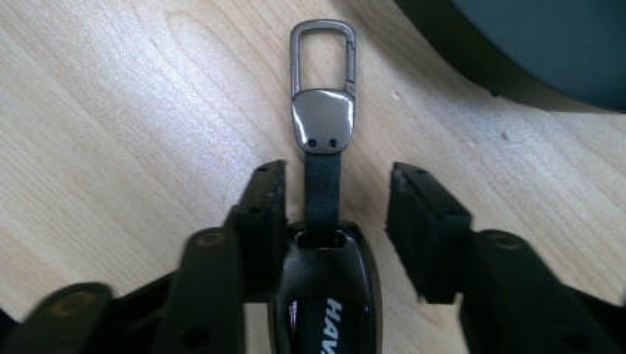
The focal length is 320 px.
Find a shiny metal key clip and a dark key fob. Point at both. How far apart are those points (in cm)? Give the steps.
Shiny metal key clip: at (322, 106), depth ≈ 10.4 cm
Dark key fob: at (325, 306), depth ≈ 11.4 cm
Difference across the image ≈ 6.9 cm
Depth difference = 11.4 - 10.4 = 1.0 cm
Straight-line distance = √(difference across the image² + depth difference²) = √(6.9² + 1.0²) = 7.0 cm
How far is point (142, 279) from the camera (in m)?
0.129
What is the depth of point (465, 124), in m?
0.112
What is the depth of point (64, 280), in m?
0.130
